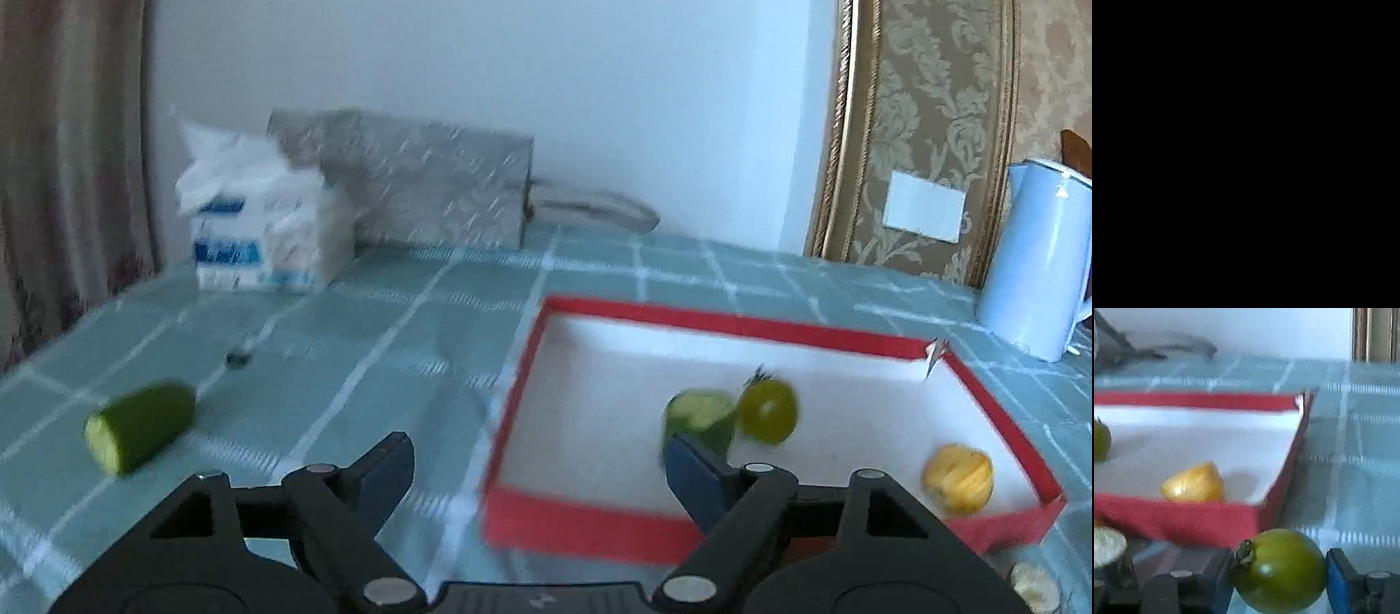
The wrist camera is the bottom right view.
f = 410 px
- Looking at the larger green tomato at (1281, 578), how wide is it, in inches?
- Around 1.1 in, I'd say.
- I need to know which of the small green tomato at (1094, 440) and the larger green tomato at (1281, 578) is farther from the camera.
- It would be the small green tomato.
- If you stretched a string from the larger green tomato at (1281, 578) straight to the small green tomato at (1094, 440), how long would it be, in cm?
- ~26.3 cm
